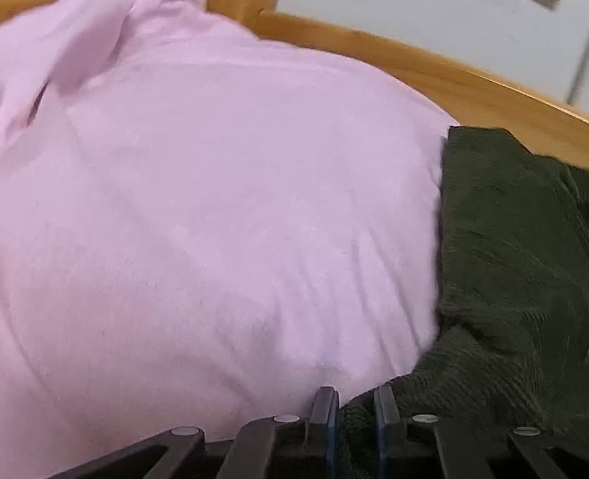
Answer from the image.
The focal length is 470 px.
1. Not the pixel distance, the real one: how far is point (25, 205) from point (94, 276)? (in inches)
1.5
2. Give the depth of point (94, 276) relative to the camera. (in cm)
14.0
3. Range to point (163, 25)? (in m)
0.298
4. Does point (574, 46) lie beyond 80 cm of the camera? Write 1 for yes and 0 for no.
0
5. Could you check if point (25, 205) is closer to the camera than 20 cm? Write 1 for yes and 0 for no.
1
